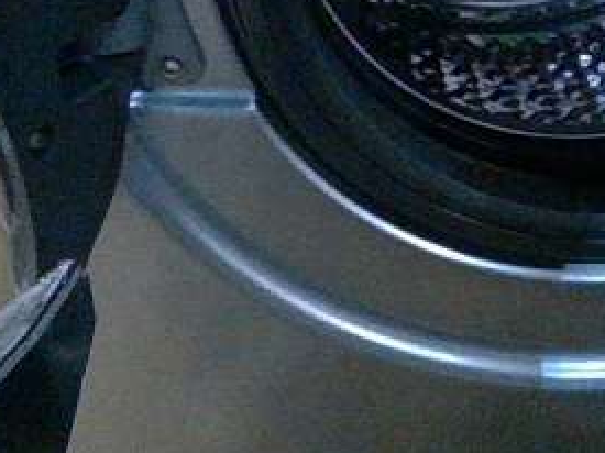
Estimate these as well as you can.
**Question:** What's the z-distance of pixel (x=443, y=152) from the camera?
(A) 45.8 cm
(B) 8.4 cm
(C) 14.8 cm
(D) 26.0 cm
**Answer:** (A) 45.8 cm

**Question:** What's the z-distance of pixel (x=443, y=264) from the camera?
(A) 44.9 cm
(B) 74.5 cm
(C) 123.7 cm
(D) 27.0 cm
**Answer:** (A) 44.9 cm

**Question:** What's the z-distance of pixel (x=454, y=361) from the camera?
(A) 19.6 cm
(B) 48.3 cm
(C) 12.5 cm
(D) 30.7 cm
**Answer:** (B) 48.3 cm

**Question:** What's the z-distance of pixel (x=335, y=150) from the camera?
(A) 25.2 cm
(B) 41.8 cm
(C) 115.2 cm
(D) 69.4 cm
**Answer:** (B) 41.8 cm

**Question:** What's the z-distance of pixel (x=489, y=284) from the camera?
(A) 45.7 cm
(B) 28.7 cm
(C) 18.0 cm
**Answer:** (A) 45.7 cm

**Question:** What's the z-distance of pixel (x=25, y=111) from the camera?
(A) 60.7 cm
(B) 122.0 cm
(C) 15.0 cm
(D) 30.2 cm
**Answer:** (D) 30.2 cm

